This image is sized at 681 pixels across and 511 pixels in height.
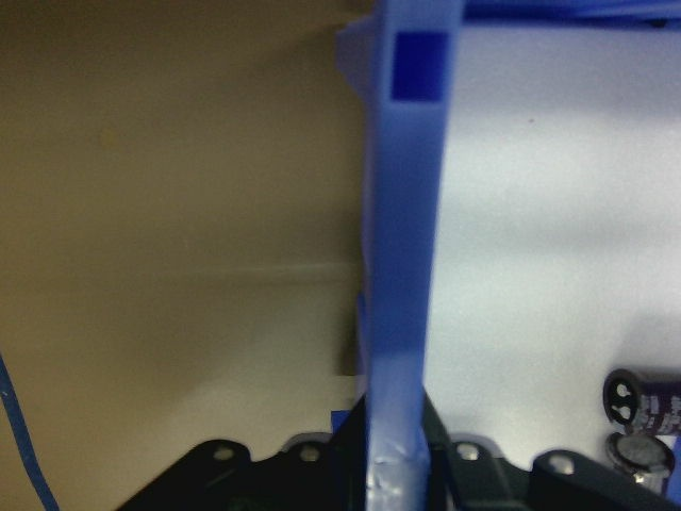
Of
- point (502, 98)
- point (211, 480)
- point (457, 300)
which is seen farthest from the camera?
point (457, 300)

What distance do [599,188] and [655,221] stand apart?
34 mm

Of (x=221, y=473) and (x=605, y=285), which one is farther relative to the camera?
(x=605, y=285)

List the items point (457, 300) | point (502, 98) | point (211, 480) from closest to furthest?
point (211, 480) < point (502, 98) < point (457, 300)

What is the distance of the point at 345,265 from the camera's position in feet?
0.809

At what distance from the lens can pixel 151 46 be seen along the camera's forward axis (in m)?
0.211

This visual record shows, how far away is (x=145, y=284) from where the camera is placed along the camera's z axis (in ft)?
0.827

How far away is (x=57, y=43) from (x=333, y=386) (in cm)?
21.1

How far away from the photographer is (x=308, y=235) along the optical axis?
0.242 m

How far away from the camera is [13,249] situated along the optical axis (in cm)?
24.7

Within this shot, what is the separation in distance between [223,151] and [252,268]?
0.059 m

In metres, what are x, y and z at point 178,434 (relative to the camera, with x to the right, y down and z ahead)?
(-0.098, 0.105, 0.289)

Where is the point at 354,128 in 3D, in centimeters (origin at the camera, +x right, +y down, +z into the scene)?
(0.4, -5.8, 22.2)

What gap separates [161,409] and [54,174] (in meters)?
0.139

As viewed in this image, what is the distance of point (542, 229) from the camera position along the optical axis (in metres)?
0.236

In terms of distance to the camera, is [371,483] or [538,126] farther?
[538,126]

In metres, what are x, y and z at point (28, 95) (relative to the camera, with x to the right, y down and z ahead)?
(-0.142, -0.072, 0.219)

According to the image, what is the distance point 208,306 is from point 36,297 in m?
0.089

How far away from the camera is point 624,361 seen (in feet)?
0.860

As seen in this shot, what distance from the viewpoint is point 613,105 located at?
21.5 cm

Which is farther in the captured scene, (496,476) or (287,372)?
(287,372)

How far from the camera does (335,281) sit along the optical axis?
9.84 inches

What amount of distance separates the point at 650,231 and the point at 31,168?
29.6cm
